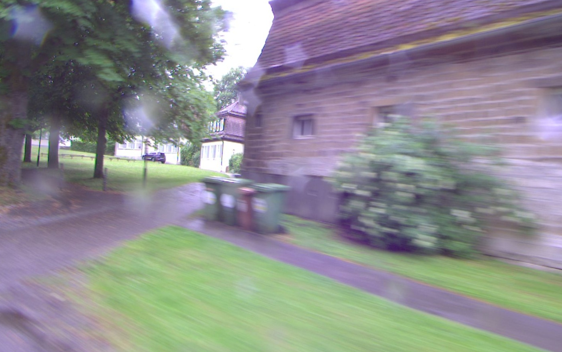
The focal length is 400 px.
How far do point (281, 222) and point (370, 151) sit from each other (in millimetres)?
2477

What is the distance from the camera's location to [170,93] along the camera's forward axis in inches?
825

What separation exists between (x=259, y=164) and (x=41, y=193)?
722cm

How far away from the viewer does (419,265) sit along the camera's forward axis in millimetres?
6632

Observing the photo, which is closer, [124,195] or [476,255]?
[476,255]

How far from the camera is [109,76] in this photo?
10269 mm

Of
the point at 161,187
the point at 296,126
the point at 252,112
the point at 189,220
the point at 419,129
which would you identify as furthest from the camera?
the point at 161,187

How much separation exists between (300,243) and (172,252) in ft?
7.97

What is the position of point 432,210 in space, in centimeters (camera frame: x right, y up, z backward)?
(299, -65, -752)

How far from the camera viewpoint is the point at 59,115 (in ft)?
92.3

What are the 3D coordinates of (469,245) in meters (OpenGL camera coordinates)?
(3.59, -1.27, -7.16)

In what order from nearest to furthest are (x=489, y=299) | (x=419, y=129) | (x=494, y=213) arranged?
(x=489, y=299) → (x=494, y=213) → (x=419, y=129)

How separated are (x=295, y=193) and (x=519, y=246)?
5.81m

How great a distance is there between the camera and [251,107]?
1446 centimetres

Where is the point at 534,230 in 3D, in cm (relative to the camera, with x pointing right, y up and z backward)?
(468, -95, -685)

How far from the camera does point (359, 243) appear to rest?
820cm

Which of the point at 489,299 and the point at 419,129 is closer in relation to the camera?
the point at 489,299

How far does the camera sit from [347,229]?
9301mm

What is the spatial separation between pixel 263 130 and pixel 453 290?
9493 mm

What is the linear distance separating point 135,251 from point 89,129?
27.3 metres

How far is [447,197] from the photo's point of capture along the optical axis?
8.24 meters

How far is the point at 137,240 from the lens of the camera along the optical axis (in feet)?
25.6

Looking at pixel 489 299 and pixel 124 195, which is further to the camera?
pixel 124 195
